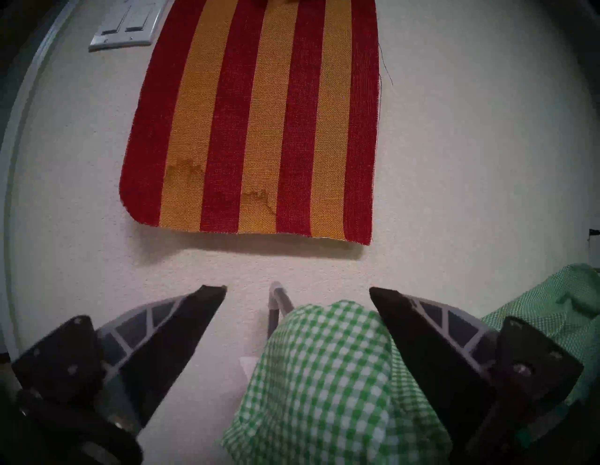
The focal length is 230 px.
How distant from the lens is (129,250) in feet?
0.914

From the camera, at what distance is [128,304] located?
277mm

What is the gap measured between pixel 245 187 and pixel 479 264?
1.512ft

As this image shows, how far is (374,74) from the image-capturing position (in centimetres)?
34.0

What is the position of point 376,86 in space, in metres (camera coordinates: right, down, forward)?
(0.126, -0.231, 0.339)

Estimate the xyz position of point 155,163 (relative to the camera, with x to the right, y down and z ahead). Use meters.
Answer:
(-0.176, -0.084, 0.263)

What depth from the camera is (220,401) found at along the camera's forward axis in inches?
11.94

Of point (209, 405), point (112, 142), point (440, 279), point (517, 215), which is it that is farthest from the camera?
point (517, 215)

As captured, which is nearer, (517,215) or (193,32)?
(193,32)

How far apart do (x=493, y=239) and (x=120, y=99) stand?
0.702 metres

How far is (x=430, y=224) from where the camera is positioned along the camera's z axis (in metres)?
0.383

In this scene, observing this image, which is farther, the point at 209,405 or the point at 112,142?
the point at 209,405

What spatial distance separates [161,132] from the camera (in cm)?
26.8

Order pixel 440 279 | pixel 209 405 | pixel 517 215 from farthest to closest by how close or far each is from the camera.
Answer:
pixel 517 215
pixel 440 279
pixel 209 405

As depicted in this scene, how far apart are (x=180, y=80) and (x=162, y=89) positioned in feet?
0.094

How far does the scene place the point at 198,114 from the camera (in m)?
0.288

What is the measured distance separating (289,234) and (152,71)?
289mm

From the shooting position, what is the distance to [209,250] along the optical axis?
303 mm

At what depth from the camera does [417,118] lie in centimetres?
37.6

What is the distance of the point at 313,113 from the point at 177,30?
0.775 ft

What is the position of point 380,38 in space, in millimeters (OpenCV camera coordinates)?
(151, -353, 361)

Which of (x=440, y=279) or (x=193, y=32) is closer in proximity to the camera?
(x=193, y=32)

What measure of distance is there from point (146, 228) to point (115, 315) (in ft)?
0.420
